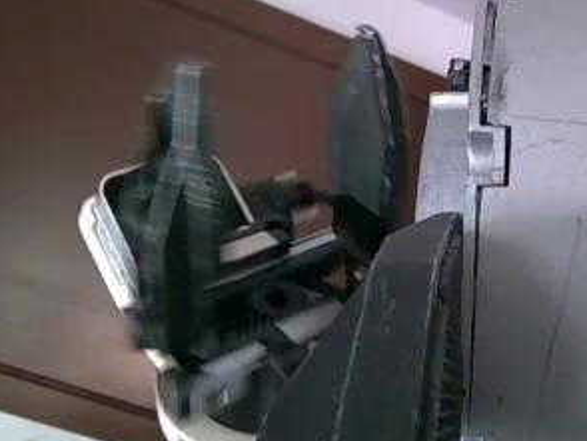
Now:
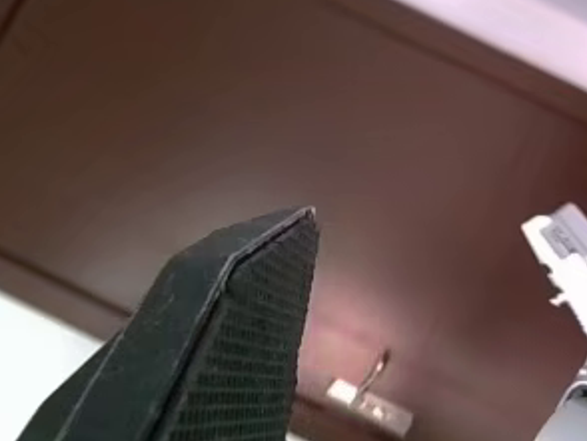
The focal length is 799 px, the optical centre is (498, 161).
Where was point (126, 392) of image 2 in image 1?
on the gripper
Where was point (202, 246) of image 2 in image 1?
on the gripper
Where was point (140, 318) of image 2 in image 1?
on the gripper
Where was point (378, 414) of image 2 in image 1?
hidden
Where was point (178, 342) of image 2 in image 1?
on the gripper
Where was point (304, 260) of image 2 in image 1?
on the gripper
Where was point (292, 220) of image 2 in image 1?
on the gripper
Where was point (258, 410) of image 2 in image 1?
on the gripper
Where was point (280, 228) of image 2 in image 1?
on the gripper
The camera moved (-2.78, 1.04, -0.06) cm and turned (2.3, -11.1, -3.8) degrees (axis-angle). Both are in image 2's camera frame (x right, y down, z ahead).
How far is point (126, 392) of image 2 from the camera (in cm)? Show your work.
Same point in image 1: it moves with the camera, so can't triangulate
Depth ≈ 6.2 cm
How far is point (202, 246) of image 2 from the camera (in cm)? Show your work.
Same point in image 1: it moves with the camera, so can't triangulate
Depth ≈ 8.1 cm
